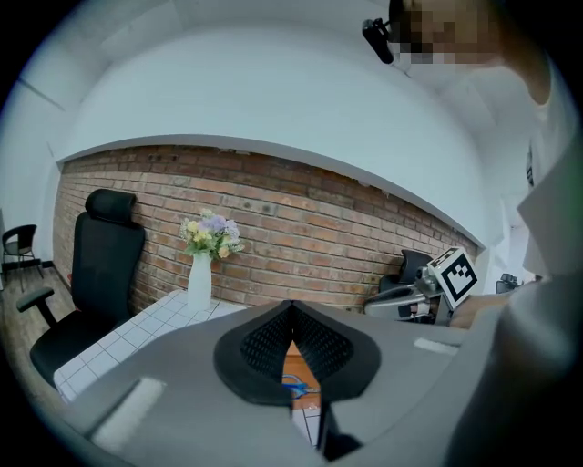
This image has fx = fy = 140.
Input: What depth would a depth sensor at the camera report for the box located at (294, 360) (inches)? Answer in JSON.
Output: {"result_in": 11.7}
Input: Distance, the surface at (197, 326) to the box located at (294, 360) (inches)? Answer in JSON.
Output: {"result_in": 15.2}
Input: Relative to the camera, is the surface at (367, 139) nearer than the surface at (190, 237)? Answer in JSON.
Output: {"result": false}
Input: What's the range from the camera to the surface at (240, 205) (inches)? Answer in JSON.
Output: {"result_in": 22.3}
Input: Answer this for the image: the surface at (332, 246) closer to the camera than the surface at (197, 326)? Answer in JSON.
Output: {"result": false}
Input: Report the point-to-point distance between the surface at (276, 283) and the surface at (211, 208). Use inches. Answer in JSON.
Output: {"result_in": 17.1}
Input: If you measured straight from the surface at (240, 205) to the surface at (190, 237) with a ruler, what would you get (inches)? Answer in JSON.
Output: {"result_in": 9.5}
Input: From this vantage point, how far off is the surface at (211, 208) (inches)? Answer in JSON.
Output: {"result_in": 21.7}
